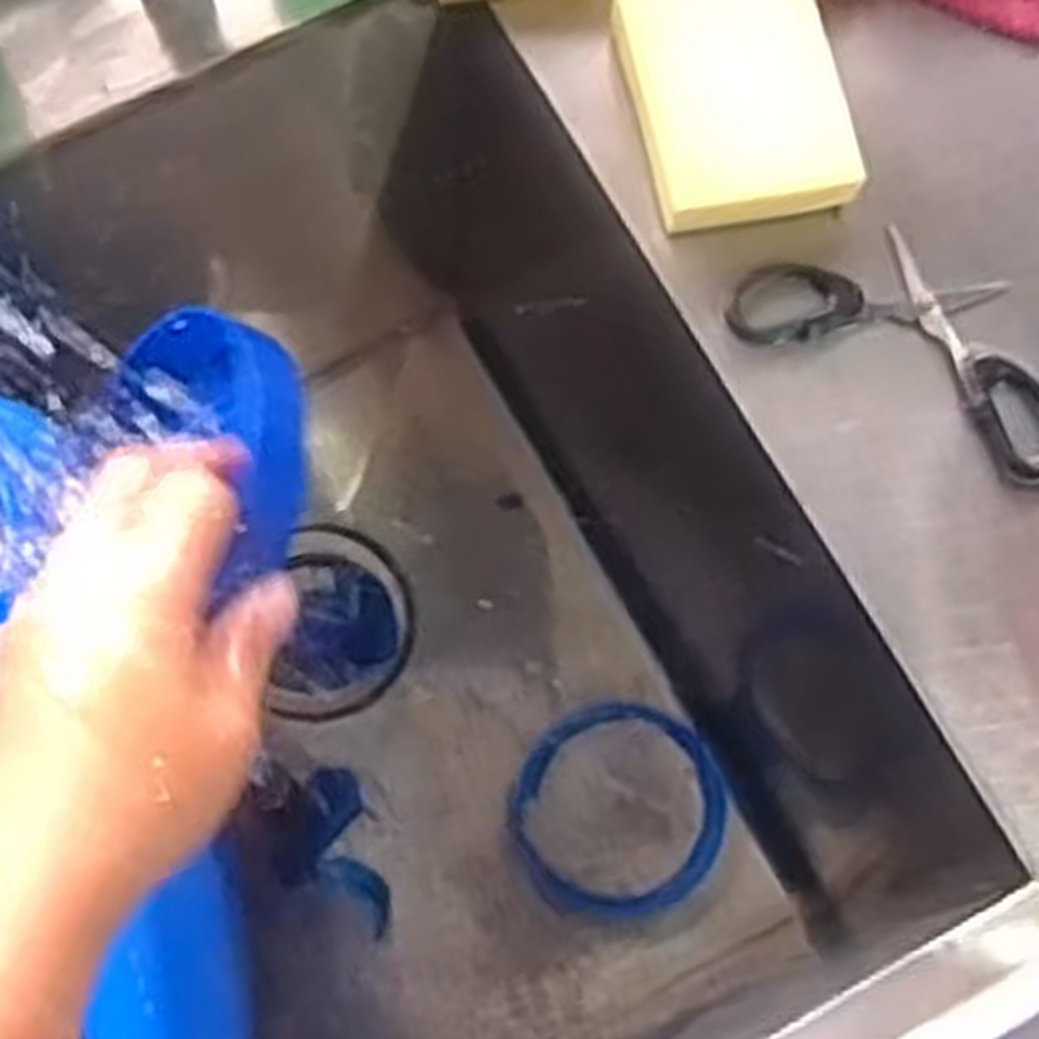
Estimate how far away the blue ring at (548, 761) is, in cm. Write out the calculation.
Edges: (505, 814), (732, 814)
True span ≈ 13.1 cm
Span in the image = 732 - 505 = 227 px
Focal length ≈ 1510 px
Distance = focal length · true span / span in the image = 1510 · 13.1 / 227 = 87.1 cm
